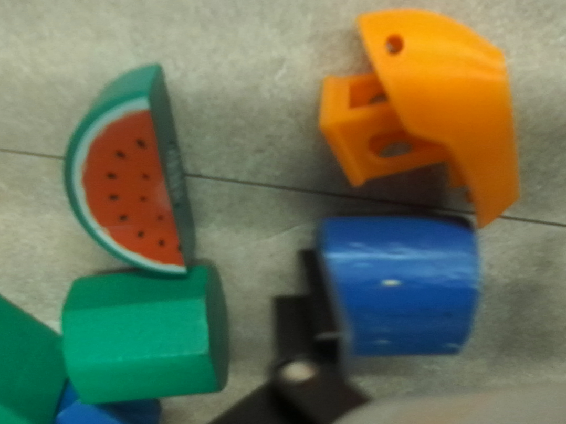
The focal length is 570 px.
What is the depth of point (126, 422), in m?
0.187
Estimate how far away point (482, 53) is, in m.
0.115
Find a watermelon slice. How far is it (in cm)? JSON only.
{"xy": [133, 183], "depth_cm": 13.6}
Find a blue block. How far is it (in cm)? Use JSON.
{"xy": [403, 284], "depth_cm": 14.5}
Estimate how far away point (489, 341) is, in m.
0.201
